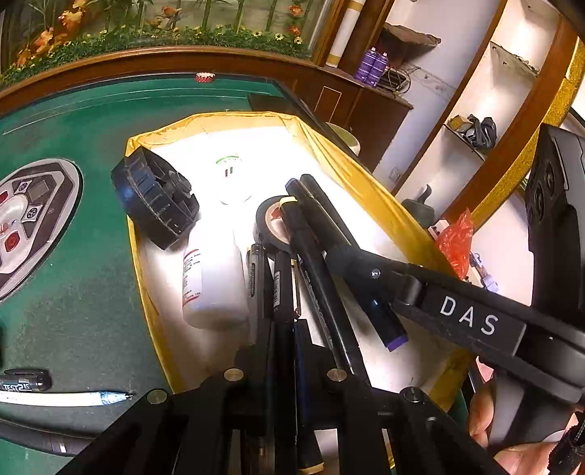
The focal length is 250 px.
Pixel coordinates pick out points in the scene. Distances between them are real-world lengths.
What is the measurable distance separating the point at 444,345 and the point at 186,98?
47.8 cm

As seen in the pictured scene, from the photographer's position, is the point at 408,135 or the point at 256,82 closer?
the point at 256,82

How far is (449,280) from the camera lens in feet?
0.22

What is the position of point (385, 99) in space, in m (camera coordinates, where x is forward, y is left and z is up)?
(1.170, -0.523, 0.780)

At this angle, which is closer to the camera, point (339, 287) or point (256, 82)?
point (339, 287)

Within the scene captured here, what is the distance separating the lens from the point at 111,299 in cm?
12.5

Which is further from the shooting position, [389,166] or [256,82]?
[389,166]

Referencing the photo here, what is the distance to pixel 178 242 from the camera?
0.16 m

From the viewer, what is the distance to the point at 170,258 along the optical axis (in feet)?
0.50

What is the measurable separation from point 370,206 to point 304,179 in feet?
0.22

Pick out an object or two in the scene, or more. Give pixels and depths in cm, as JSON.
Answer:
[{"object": "black ribbed disc", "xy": [155, 200], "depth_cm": 12.3}, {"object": "slim black pen", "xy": [283, 289], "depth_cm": 13.7}, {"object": "white bottle", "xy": [212, 281], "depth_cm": 11.9}, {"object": "green felt", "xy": [82, 305], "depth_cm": 11.4}]

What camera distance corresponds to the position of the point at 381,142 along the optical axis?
56.24 inches

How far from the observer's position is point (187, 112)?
311 mm

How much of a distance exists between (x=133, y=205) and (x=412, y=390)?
0.16m

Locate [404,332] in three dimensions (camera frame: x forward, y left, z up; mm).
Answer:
(118, -62, -50)

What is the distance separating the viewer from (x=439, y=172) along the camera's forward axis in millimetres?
1111

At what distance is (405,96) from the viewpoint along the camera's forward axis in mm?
1279

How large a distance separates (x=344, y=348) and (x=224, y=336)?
7.0cm
